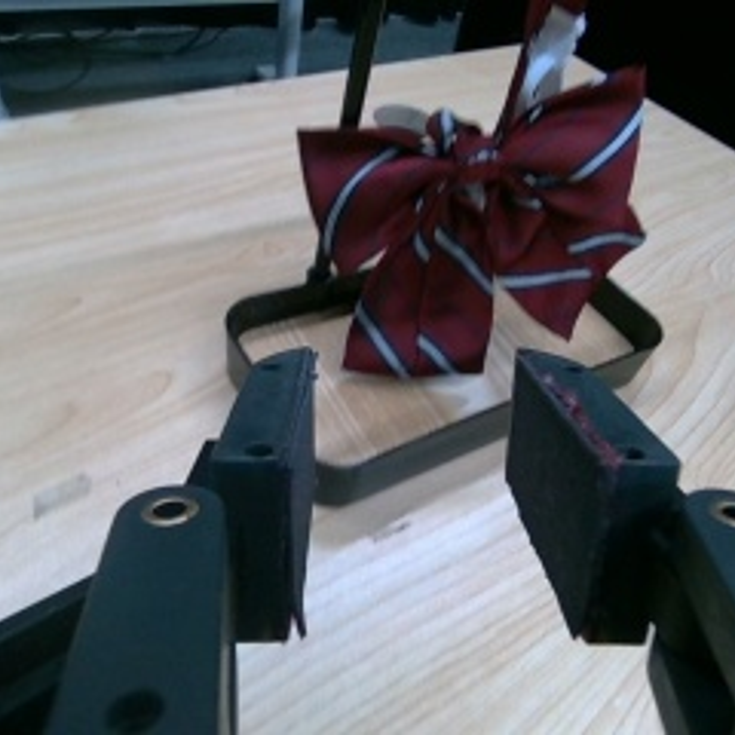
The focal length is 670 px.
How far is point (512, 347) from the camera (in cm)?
32.8
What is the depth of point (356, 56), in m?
0.23
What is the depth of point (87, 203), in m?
0.37
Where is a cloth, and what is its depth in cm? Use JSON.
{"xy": [473, 212], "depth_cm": 25.9}
